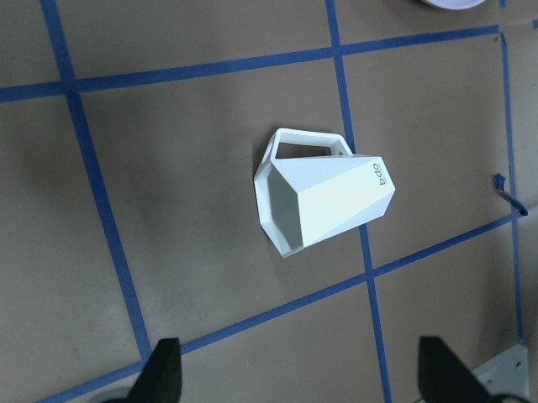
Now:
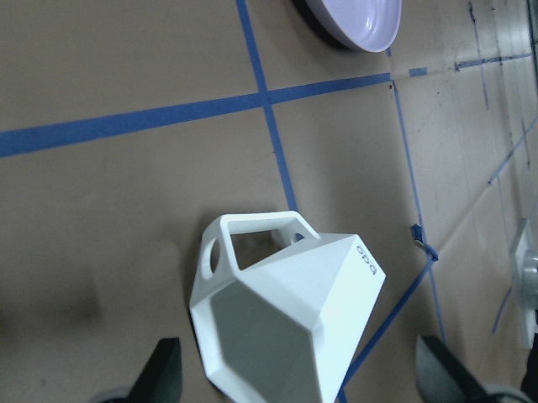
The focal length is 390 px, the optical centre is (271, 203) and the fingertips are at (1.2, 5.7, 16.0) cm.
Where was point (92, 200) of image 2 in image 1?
[205, 108]
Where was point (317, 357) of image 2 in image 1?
[300, 209]
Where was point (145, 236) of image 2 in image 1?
[233, 133]
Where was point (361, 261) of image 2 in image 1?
[373, 174]
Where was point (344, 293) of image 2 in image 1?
[340, 185]
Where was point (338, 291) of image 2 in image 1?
[334, 183]
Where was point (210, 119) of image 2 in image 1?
[287, 65]
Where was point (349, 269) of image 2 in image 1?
[355, 174]
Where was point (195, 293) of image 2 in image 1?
[257, 171]
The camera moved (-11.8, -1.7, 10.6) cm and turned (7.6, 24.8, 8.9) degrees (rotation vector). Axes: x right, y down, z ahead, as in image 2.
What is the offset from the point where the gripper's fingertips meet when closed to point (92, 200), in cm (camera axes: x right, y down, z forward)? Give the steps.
In image 1: (205, 108)
Lens distortion: small
With the camera's turn undone = (205, 108) rotated by (-7.6, -24.8, -8.9) degrees = (-5, 177)
Parallax in x = -5 - 92 = -97 px
Pixels from centre = -5 - 271 = -276 px
Depth = (focal length · move right - pixels from centre · move ahead) / parallax = (390 · (-11.8) - (-276) · 10.6) / (-97) = (-4602 - (-2925.6)) / (-97) = -1676.4 / (-97) = 17.3 cm
Right of the camera = (x - centre x) · depth / focal length = (92 - 271) · 17.3 / 390 = -7.9 cm
Down from the camera = (y - centre y) · depth / focal length = (200 - 203) · 17.3 / 390 = -0.1 cm
Offset = (right, down, depth) - fingertips = (-7.9, -0.1, 17.3) - (1.2, 5.7, 16.0) = (-9.1, -5.8, 1.3) cm
Would the fingertips close on that exact spot? no
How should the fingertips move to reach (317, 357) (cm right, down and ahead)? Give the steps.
In image 1: (300, 209)
Lens distortion: small
With the camera's turn undone = (300, 209) rotated by (-7.6, -24.8, -8.9) degrees = (130, 273)
Parallax in x = 130 - 317 = -187 px
Pixels from centre = 130 - 271 = -141 px
Depth = (focal length · move right - pixels from centre · move ahead) / parallax = (390 · (-11.8) - (-141) · 10.6) / (-187) = (-4602 - (-1494.6)) / (-187) = -3107.4 / (-187) = 16.6 cm
Right of the camera = (x - centre x) · depth / focal length = (317 - 271) · 16.6 / 390 = 2.0 cm
Down from the camera = (y - centre y) · depth / focal length = (357 - 203) · 16.6 / 390 = 6.6 cm
Offset = (right, down, depth) - fingertips = (2.0, 6.6, 16.6) - (1.2, 5.7, 16.0) = (0.8, 0.9, 0.6) cm
Would the fingertips close on that exact spot? yes
